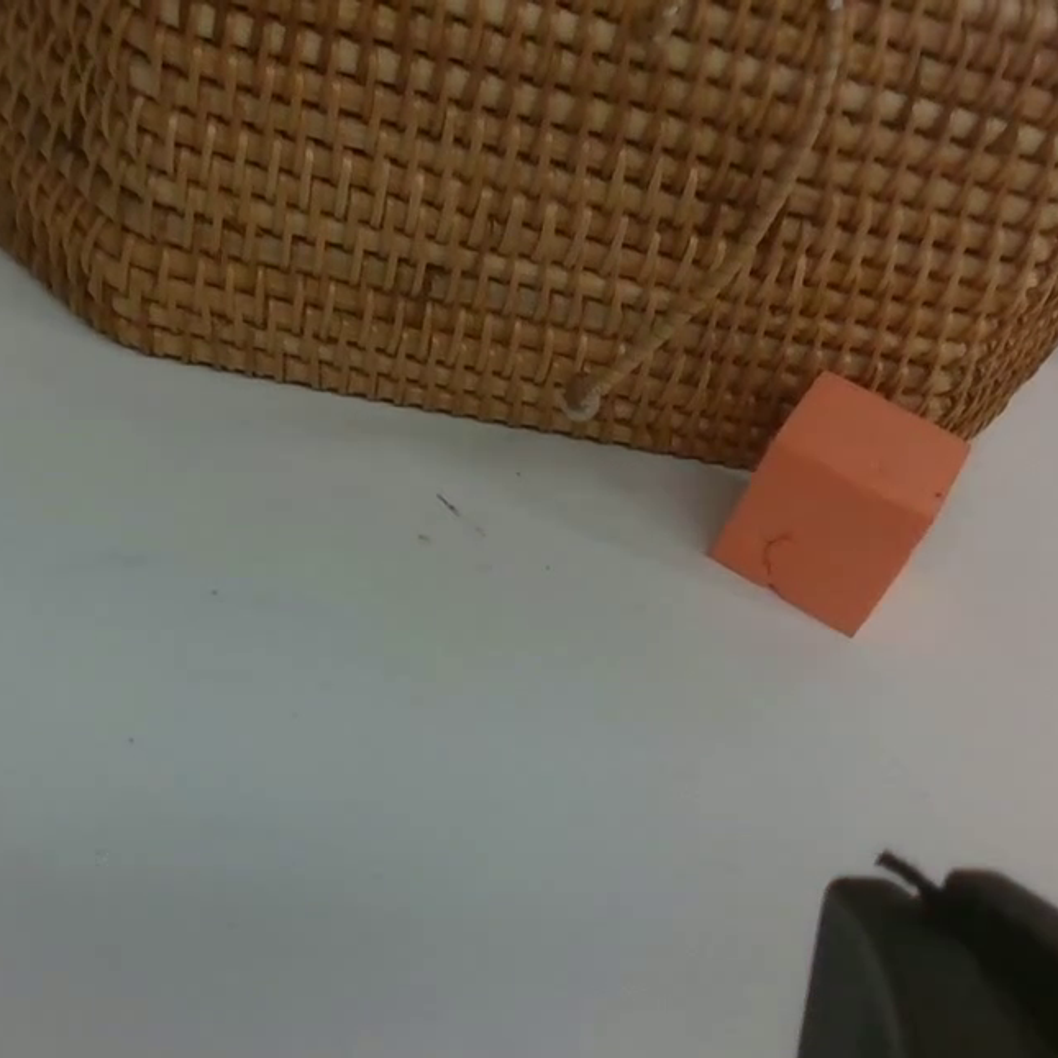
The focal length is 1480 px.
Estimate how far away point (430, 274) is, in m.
0.30
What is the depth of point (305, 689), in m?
0.27
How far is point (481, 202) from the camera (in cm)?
29.1
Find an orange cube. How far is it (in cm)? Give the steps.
Pixel: (840, 501)
Endpoints: (786, 599), (894, 406)
Span in the image = sqrt((894 - 786)^2 + (599 - 406)^2) = 221 px
Real span ≈ 4.6 cm
Depth = focal length * real span / span in the image = 1480 * 4.6 / 221 = 30.8 cm
